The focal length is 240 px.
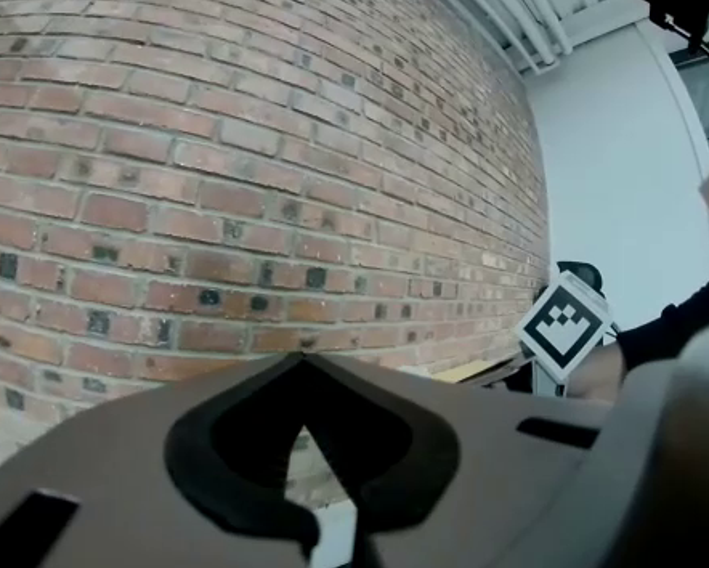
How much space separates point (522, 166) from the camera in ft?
3.740

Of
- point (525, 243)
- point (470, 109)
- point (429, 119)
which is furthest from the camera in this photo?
point (525, 243)

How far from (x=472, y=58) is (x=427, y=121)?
747 millimetres

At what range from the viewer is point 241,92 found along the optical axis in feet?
1.055

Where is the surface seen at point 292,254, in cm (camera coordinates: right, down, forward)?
(-11.0, -5.2, 42.2)

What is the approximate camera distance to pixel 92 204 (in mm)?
214

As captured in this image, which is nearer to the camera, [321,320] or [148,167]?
[148,167]

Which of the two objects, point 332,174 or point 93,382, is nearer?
point 93,382

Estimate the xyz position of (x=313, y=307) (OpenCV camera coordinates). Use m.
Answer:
(-0.076, 0.045, 0.459)

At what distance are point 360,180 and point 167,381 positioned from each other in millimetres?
532

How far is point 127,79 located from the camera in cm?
19.7

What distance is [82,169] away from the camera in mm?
192

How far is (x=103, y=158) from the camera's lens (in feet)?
0.688

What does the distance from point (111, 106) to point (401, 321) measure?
2.430ft

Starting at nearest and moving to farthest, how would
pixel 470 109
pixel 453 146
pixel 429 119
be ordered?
pixel 429 119 < pixel 453 146 < pixel 470 109

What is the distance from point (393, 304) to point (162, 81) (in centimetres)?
66.1

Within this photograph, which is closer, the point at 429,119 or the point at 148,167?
the point at 148,167

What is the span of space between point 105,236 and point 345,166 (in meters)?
0.463

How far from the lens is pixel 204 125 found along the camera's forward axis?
11.66 inches

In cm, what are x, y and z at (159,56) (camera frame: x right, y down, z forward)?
(-32.5, -39.3, 21.8)

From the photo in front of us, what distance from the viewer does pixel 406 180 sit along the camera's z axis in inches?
22.97

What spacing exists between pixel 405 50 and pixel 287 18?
16.35 inches

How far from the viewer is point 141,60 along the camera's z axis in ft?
0.658
